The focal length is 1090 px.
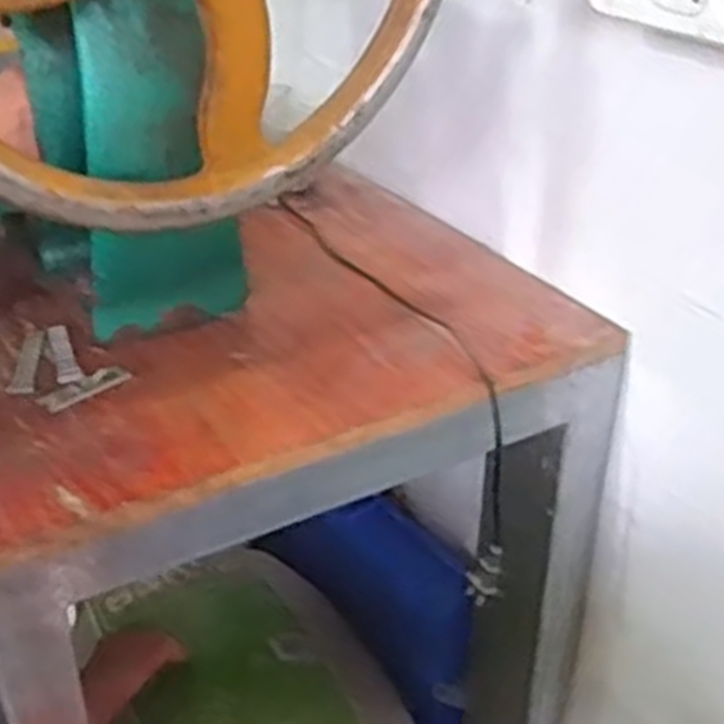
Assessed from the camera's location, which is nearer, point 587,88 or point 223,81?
point 223,81

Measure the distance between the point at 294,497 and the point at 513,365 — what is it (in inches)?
7.49

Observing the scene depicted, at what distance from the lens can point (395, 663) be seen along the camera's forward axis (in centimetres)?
119.3

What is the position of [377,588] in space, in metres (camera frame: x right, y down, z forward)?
(0.017, 0.248, 1.172)

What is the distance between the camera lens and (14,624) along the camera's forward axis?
25.51 inches

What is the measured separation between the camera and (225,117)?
69.9cm

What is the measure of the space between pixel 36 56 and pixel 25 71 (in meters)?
0.014

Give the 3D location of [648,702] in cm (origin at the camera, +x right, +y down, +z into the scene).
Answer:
(26.2, 31.2, 97.4)

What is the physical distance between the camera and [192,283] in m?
0.816

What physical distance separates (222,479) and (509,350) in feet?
0.800

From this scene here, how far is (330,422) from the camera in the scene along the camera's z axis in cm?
72.4

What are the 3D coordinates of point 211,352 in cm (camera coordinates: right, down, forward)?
(-11.1, -0.5, 80.5)

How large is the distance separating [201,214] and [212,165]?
0.103 feet

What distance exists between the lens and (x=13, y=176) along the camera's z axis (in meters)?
0.632

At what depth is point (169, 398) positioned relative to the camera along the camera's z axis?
74.8 cm

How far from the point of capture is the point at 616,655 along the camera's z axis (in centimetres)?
98.7

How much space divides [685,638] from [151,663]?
1.746 feet

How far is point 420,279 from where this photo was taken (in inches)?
36.09

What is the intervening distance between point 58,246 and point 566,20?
1.405 ft
